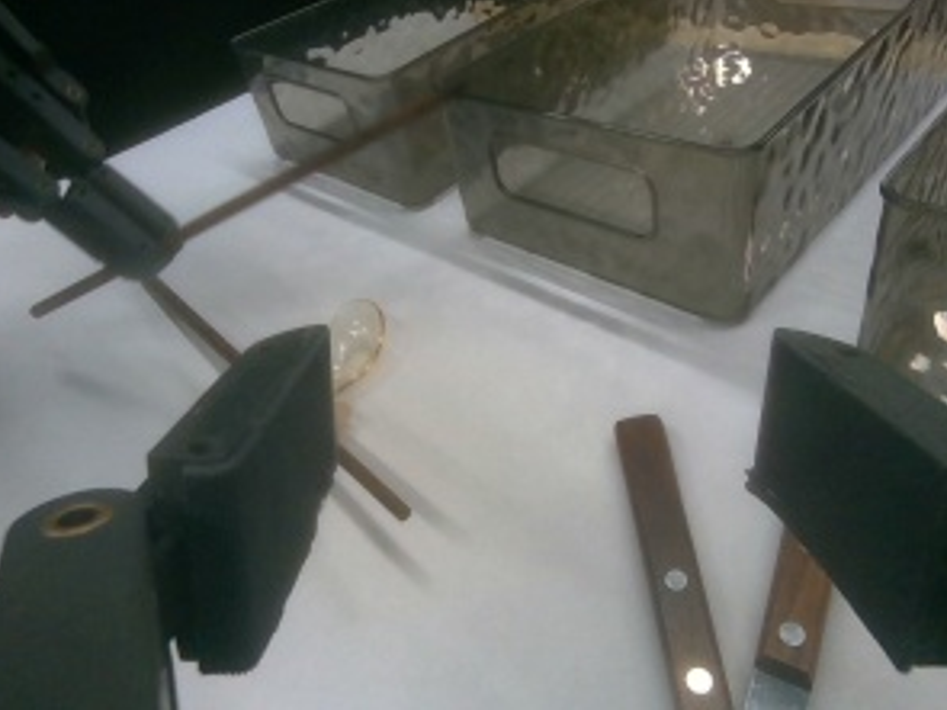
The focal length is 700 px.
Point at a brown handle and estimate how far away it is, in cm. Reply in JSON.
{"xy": [643, 444], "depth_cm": 22.5}
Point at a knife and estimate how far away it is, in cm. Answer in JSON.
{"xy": [797, 595], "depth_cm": 17.9}
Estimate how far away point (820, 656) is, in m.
0.177
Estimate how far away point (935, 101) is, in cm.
36.5
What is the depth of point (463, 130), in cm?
31.1
